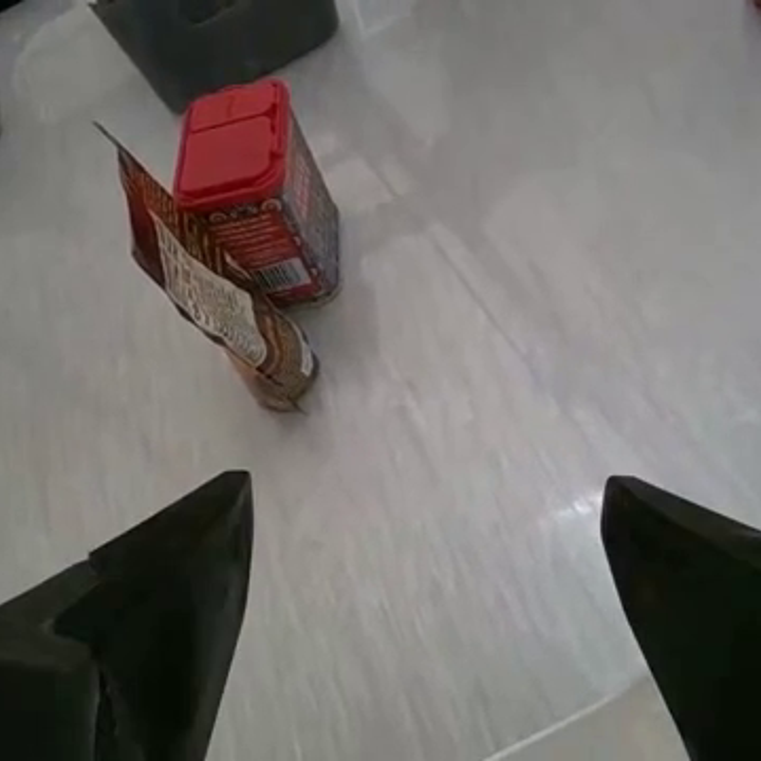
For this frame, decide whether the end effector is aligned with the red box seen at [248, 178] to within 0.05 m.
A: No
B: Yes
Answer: A: No
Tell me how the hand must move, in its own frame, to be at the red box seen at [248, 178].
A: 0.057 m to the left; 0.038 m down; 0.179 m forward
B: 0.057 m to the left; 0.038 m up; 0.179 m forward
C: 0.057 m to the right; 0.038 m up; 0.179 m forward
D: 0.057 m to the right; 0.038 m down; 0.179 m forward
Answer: B: 0.057 m to the left; 0.038 m up; 0.179 m forward
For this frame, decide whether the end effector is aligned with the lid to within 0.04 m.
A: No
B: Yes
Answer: A: No
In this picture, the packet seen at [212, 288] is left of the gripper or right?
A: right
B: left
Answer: B: left
